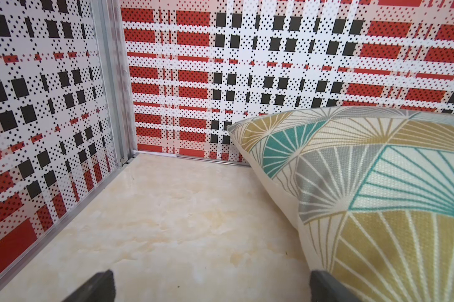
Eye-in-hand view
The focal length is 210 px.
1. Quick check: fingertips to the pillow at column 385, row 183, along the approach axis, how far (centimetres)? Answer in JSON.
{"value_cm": 7.6}
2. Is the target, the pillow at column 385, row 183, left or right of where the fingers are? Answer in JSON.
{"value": "right"}
